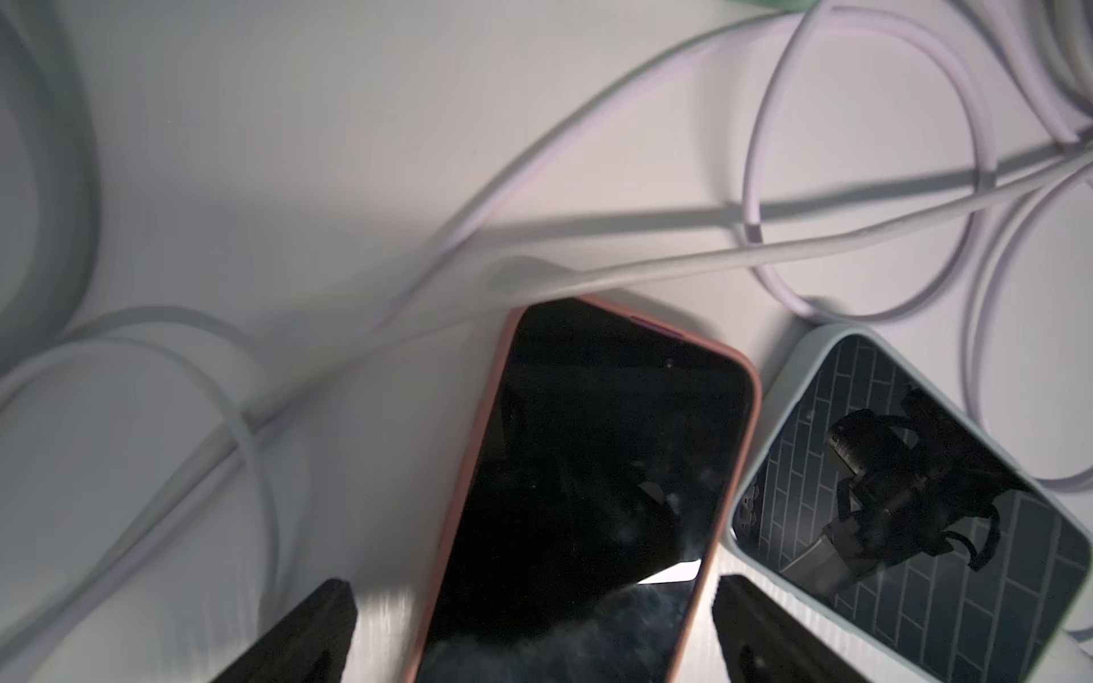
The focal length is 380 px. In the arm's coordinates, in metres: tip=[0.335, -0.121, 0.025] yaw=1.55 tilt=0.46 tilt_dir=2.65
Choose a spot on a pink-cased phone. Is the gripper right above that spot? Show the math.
Pink-cased phone: pixel (592, 472)
Where the gripper would land: (536, 564)
Gap right in the picture ≈ 0.016 m
Gap up in the picture ≈ 0.022 m
Picture right, in the arm's axes = (cos(yaw), sin(yaw)) = (cos(1.55), sin(1.55)) = (0.021, 1.000)
Picture up, in the arm's axes = (-sin(yaw), cos(yaw)) = (-1.000, 0.021)
Move = gap right × picture right + gap up × picture up = 0.016 × (0.021, 1.000) + 0.022 × (-1.000, 0.021) = (-0.022, 0.016) m
Goal = tip + move = (0.335, -0.121) + (-0.022, 0.016) = (0.313, -0.105) m
Distance to move = √((-0.022)² + 0.016²) = 0.027 m
Lined up (within 0.02 m)? 0.027 ≥ 0.02, so no
